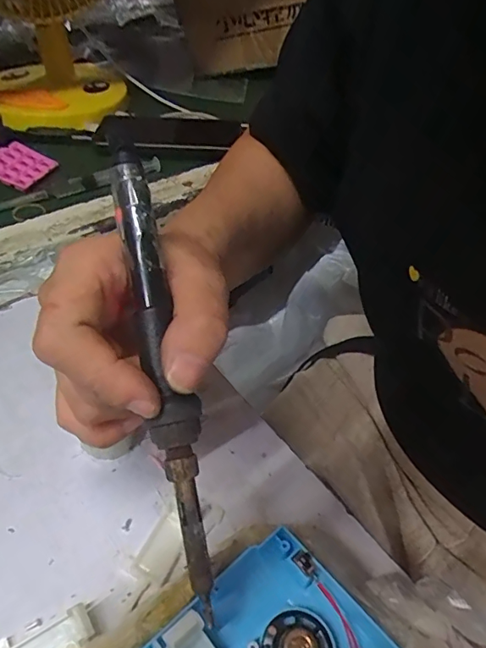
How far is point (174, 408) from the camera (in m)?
0.17
